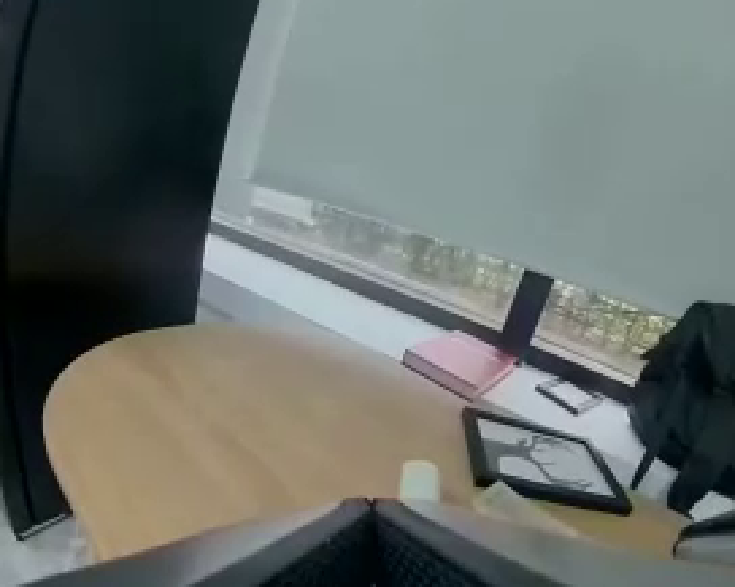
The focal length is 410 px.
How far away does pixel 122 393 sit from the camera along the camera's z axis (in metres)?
0.400

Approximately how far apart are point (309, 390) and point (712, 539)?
44.0 centimetres

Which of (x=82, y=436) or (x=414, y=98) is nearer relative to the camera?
(x=82, y=436)

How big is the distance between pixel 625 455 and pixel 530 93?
0.792 m

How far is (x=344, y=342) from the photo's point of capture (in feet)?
2.275

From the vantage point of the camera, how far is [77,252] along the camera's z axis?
0.521 m

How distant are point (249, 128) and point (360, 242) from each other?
1.576ft

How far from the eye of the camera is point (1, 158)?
38.9cm

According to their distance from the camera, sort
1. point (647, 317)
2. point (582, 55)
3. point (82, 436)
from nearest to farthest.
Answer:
1. point (82, 436)
2. point (582, 55)
3. point (647, 317)

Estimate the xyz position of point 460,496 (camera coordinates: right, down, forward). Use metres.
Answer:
(0.096, 0.208, 0.386)

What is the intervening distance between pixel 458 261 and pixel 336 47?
676 millimetres

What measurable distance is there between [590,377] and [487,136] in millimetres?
637

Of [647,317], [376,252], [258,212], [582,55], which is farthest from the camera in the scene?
[258,212]

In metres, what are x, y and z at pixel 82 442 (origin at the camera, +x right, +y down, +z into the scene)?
(-0.259, 0.134, 0.315)

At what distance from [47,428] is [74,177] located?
345mm

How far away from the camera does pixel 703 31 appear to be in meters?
0.658

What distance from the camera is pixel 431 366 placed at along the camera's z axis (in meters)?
0.792

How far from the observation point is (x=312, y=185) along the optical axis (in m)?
1.073

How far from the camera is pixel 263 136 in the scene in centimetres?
111.1

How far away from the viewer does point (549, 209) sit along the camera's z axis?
33.73 inches

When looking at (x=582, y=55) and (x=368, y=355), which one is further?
(x=582, y=55)

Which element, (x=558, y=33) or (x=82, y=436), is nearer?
(x=82, y=436)

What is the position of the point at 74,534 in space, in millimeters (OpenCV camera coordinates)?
(-560, 456, 611)
